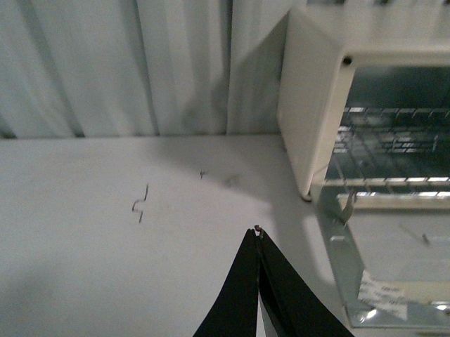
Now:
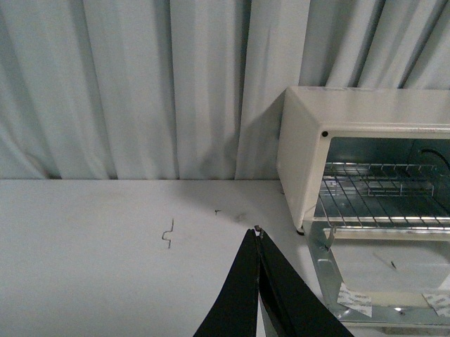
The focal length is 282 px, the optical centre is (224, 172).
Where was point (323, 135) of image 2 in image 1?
[345, 62]
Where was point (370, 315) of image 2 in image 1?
[404, 317]
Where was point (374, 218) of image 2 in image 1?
[406, 180]
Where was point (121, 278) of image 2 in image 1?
[76, 262]
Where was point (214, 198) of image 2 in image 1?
[200, 158]
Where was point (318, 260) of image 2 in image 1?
[331, 239]
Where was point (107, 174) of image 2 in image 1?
[72, 131]
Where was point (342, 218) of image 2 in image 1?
[364, 181]
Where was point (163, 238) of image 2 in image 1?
[133, 209]
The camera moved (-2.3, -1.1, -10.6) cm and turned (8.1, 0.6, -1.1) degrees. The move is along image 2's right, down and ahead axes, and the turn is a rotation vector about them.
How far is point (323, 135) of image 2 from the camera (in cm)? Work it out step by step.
In image 1: (345, 62)
Lens distortion: small
Without the rotation = (345, 62) rotated by (-8.1, -0.6, 1.1) degrees = (338, 108)
Parallax in y = 108 - 135 = -27 px
Pixels from centre = 108 - 172 = -64 px
Depth = (focal length · move down - pixels from centre · move ahead) / parallax = (282 · (-1.1) - (-64) · (-10.6)) / (-27) = (-310.2 - 678.4) / (-27) = -988.6 / (-27) = 36.6 cm
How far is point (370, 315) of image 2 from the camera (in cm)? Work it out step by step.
In image 1: (404, 317)
Lens distortion: small
Without the rotation = (404, 317) rotated by (-8.1, -0.6, 1.1) degrees = (412, 374)
Parallax in y = 374 - 315 = 59 px
Pixels from centre = 374 - 172 = 202 px
Depth = (focal length · move down - pixels from centre · move ahead) / parallax = (282 · (-1.1) - 202 · (-10.6)) / 59 = (-310.2 - (-2141.2)) / 59 = 1831 / 59 = 31.0 cm
